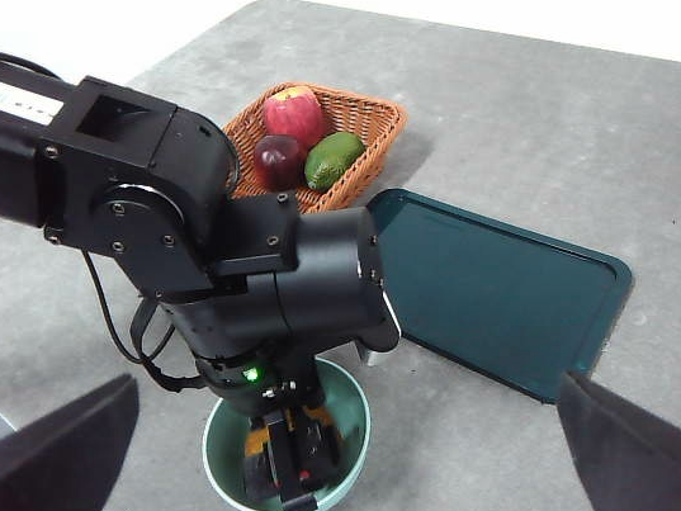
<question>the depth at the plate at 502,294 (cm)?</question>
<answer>Somewhere near 51.4 centimetres.</answer>
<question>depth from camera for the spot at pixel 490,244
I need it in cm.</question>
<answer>55.8 centimetres, roughly.</answer>
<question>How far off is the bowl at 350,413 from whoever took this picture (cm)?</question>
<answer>The bowl at 350,413 sits about 42.9 centimetres away.</answer>
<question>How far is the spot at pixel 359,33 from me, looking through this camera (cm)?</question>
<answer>Around 89.7 centimetres.</answer>
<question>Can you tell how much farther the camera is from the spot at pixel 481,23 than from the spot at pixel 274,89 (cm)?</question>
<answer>by 15.2 centimetres</answer>
